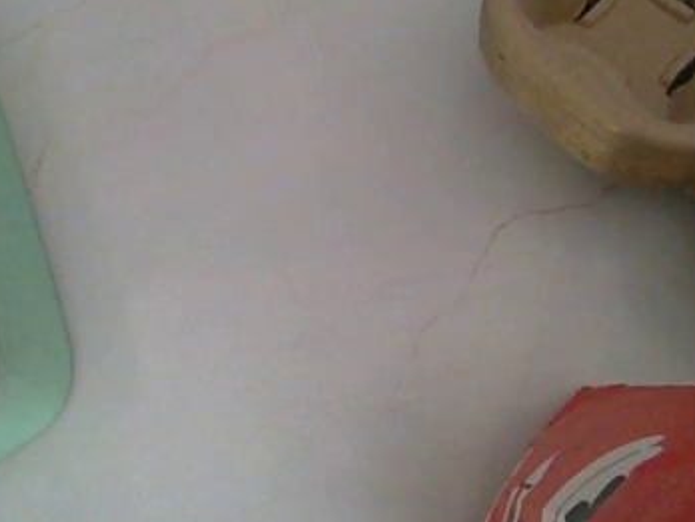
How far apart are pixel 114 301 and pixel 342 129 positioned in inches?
4.95

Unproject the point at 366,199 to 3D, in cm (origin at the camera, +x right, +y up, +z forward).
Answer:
(0.7, 2.7, 34.1)

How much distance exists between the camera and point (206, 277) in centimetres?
33.7

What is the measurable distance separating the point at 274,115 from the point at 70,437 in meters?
0.166

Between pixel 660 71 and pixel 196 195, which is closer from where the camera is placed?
pixel 660 71

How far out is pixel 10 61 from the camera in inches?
14.28

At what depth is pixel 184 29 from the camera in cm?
36.1

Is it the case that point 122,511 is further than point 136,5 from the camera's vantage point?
No

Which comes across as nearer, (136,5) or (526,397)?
(526,397)

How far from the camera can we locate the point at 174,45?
0.360 meters

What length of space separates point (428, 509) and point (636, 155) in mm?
152

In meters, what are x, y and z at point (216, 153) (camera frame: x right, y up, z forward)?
(-0.059, 0.049, 0.349)

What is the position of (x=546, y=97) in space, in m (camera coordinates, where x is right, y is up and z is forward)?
(0.067, 0.056, 0.276)

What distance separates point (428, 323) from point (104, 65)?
0.629 ft

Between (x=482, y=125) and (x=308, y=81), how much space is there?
79mm

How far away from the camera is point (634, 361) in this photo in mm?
323

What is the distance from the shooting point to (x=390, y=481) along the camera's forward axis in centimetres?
31.7

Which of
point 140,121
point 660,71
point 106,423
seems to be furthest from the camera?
point 140,121

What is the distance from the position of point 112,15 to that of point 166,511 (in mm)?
230

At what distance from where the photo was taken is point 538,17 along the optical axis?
0.951ft

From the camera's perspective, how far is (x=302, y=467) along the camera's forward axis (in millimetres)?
320

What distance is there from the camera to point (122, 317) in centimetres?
33.6

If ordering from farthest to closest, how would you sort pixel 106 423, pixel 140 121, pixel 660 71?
1. pixel 140 121
2. pixel 106 423
3. pixel 660 71
